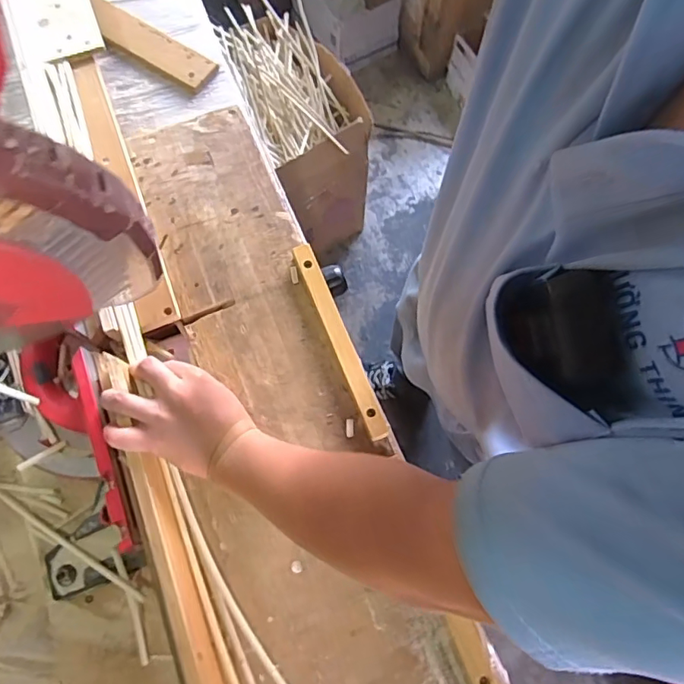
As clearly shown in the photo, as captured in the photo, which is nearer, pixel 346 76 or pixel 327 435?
pixel 327 435

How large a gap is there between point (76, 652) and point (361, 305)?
1105 mm

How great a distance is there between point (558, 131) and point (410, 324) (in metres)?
0.43

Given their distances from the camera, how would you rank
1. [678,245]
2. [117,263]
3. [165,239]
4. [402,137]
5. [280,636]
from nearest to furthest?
[678,245] → [117,263] → [280,636] → [165,239] → [402,137]

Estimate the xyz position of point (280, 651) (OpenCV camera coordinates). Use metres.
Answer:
(-0.054, 0.272, 0.446)

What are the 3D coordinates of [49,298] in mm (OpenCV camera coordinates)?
(-211, -32, 367)

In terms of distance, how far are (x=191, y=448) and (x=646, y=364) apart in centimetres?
36.3

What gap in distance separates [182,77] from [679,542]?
873 millimetres

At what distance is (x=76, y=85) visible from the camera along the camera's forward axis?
619 millimetres

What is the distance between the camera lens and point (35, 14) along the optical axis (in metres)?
0.65

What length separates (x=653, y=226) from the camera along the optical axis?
7.77 inches

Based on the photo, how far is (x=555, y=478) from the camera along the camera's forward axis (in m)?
0.23

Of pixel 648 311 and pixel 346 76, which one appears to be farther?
pixel 346 76

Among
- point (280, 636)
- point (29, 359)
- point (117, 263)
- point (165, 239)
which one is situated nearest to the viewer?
point (117, 263)

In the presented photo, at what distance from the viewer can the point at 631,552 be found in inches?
7.57

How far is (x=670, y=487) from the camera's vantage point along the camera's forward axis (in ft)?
0.63

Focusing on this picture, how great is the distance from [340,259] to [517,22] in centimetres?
130.8

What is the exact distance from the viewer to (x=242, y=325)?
1.793ft

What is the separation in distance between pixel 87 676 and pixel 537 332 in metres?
0.59

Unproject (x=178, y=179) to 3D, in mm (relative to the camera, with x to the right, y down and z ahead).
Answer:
(-196, -194, 608)

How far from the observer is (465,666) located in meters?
0.44

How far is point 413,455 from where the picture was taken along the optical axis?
1312 millimetres

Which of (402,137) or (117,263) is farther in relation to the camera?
(402,137)
